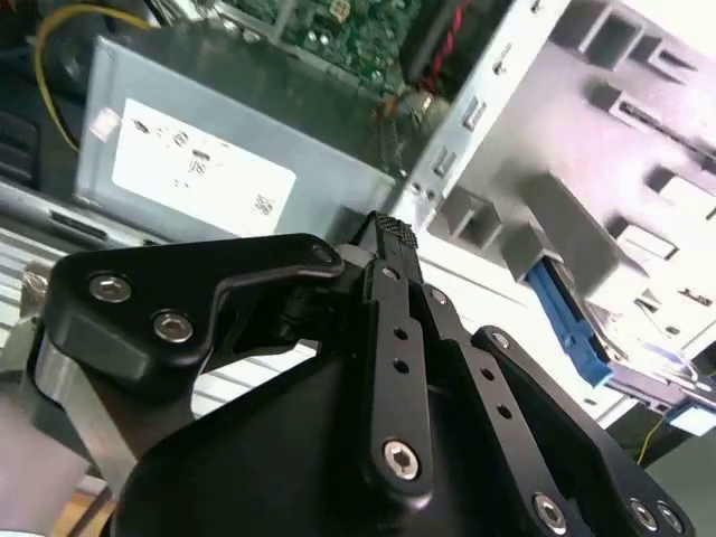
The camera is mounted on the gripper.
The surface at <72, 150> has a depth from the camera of 10.8 inches.
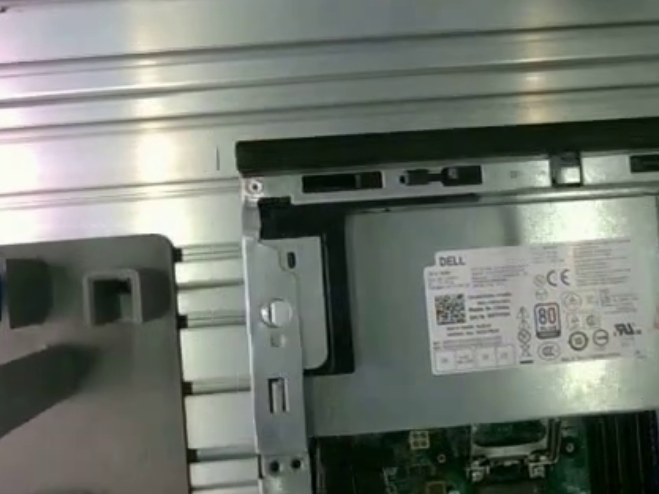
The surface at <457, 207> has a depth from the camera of 8.7 inches.
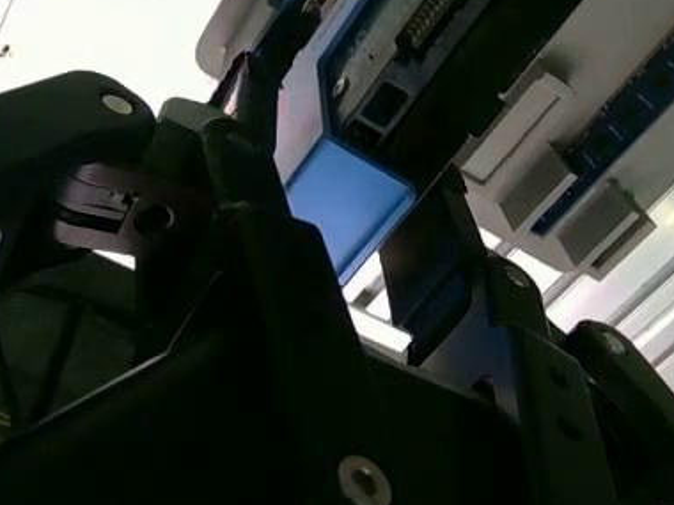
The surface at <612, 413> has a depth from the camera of 4.3 inches.
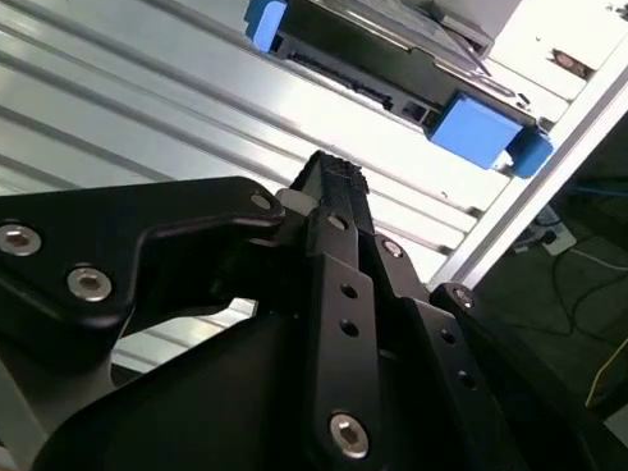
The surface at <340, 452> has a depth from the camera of 2.4 inches.
